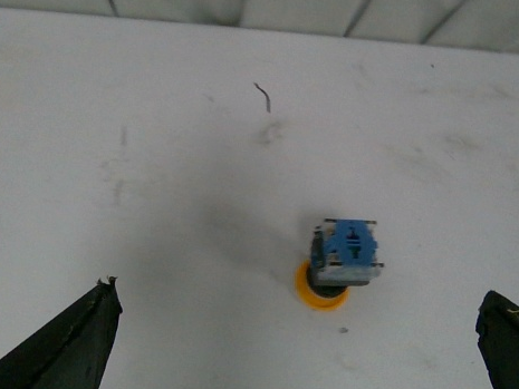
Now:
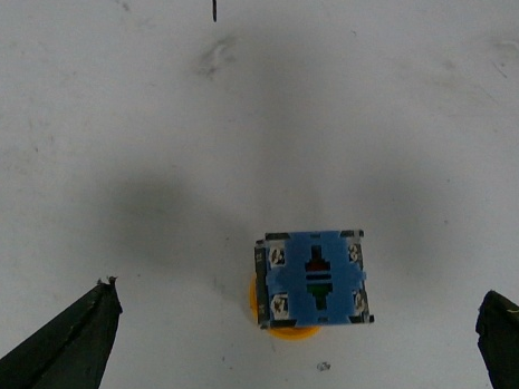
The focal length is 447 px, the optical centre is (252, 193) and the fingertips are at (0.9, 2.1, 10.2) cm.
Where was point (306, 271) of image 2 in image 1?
[347, 239]
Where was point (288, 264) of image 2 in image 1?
[337, 235]
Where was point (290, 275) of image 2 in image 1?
[339, 240]
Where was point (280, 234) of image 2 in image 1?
[331, 220]
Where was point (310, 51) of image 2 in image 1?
[330, 135]
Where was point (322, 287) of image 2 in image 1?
[355, 247]
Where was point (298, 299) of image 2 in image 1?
[343, 252]
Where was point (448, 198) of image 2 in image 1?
[420, 231]
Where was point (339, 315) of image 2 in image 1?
[365, 262]
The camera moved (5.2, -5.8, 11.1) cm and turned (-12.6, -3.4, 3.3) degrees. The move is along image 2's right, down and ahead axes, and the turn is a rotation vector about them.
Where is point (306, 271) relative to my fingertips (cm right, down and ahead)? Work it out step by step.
Same point in image 1: (347, 239)
Lens distortion: small
Without the rotation = (347, 239) rotated by (12.6, 3.4, -3.3) degrees = (375, 134)
Parallax in y = 134 - 271 = -137 px
Pixels from centre = 134 - 193 = -59 px
Depth = (focal length * move down - pixels from centre * move ahead) / parallax = (447 * (-5.8) - (-59) * 11.1) / (-137) = (-2592.6 - (-654.9)) / (-137) = -1937.7 / (-137) = 14.1 cm
Right of the camera = (x - centre x) * depth / focal length = (306 - 252) * 14.1 / 447 = 1.7 cm
Down from the camera = (y - centre y) * depth / focal length = (271 - 193) * 14.1 / 447 = 2.5 cm
Offset = (right, down, depth) - fingertips = (1.7, 2.5, 14.1) - (0.9, 2.1, 10.2) = (0.8, 0.4, 3.9) cm
If I closed now, would that point be between the fingertips? no
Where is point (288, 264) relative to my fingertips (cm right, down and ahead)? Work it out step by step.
Same point in image 1: (337, 235)
Lens distortion: small
Without the rotation = (337, 235) rotated by (12.6, 3.4, -3.3) degrees = (365, 130)
Parallax in y = 130 - 264 = -134 px
Pixels from centre = 130 - 193 = -63 px
Depth = (focal length * move down - pixels from centre * move ahead) / parallax = (447 * (-5.8) - (-63) * 11.1) / (-134) = (-2592.6 - (-699.3)) / (-134) = -1893.3 / (-134) = 14.1 cm
Right of the camera = (x - centre x) * depth / focal length = (288 - 252) * 14.1 / 447 = 1.1 cm
Down from the camera = (y - centre y) * depth / focal length = (264 - 193) * 14.1 / 447 = 2.2 cm
Offset = (right, down, depth) - fingertips = (1.1, 2.2, 14.1) - (0.9, 2.1, 10.2) = (0.2, 0.1, 3.9) cm
If I closed now, would that point be between the fingertips? no
